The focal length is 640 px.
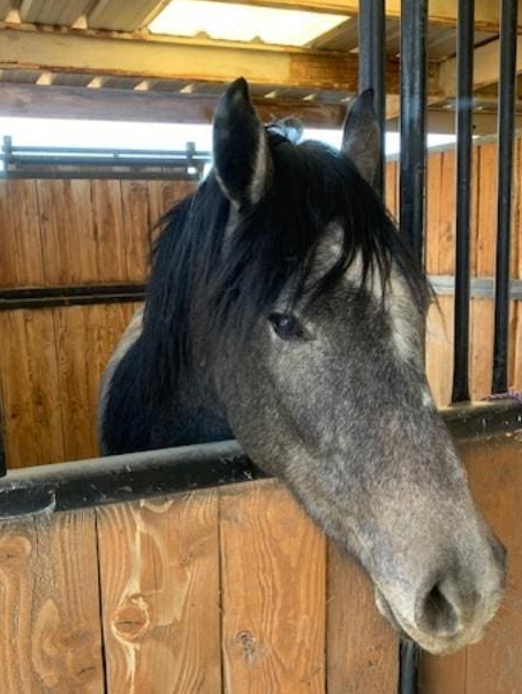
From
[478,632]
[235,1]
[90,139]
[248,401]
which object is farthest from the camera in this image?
[90,139]

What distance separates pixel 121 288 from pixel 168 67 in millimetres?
1326

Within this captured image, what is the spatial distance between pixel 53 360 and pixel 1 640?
289cm

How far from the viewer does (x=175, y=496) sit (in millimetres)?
851

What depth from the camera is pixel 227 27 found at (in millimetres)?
3639

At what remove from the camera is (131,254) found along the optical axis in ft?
12.5

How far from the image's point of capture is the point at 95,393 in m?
3.68

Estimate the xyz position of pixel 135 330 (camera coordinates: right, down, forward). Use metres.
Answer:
(-0.33, -0.04, 1.68)

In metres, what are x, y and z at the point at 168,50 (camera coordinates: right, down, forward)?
(-0.54, -1.73, 3.84)

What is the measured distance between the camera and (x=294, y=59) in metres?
4.09

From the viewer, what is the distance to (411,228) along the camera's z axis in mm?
1098

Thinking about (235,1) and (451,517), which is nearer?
(451,517)

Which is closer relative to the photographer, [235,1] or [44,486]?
[44,486]

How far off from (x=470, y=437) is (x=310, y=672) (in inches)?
18.0

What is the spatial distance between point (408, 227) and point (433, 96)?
3.86m

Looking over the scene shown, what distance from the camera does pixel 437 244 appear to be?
160 inches

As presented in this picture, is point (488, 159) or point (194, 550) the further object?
point (488, 159)

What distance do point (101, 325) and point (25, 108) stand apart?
159cm

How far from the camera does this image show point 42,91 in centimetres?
420

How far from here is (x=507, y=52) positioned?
3.82 ft

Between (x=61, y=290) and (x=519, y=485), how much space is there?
296 centimetres

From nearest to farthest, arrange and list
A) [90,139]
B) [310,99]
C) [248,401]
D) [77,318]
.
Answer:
[248,401], [77,318], [310,99], [90,139]

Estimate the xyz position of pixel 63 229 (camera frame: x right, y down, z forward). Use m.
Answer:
(-1.09, -0.65, 3.60)
